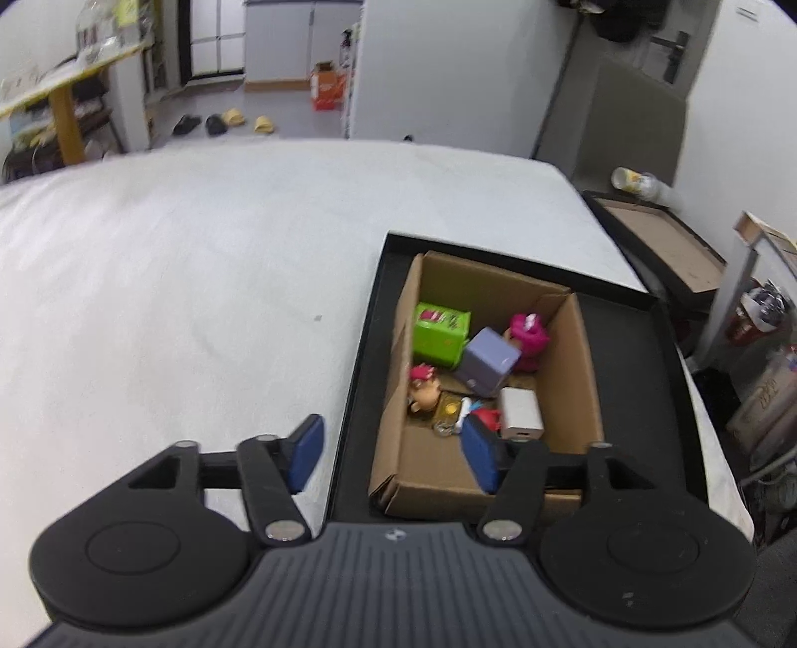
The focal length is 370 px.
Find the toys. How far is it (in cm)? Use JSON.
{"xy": [473, 369], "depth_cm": 32.3}
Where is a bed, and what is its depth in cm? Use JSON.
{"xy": [199, 279], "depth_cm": 39.6}
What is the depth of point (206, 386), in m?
0.31
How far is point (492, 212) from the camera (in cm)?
57.4
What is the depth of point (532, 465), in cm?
8.3
